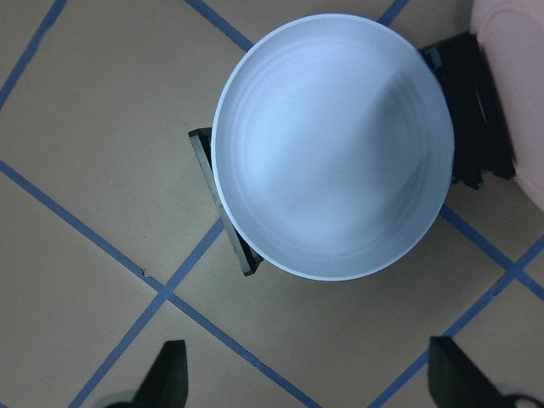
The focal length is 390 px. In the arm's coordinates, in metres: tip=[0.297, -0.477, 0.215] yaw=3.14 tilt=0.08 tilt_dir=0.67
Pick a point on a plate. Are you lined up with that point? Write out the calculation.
Plate: pixel (333, 133)
Spot straight below the gripper: (302, 243)
Error right in the picture: about 0.027 m
Error up in the picture: about 0.088 m
Picture right, in the arm's axes = (cos(yaw), sin(yaw)) = (cos(3.14), sin(3.14)) = (-1.000, 0.002)
Picture up, in the arm's axes = (-sin(yaw), cos(yaw)) = (-0.002, -1.000)
Move = error right * picture right + error up * picture up = 0.027 * (-1.000, 0.002) + 0.088 * (-0.002, -1.000) = (-0.027, -0.088) m
Goal = tip + move = (0.297, -0.477) + (-0.027, -0.088) = (0.270, -0.565) m
Distance to move = sqrt((-0.027)^2 + (-0.088)^2) = 0.092 m
Lined up (within 0.02 m)? 0.092 >= 0.02, so no
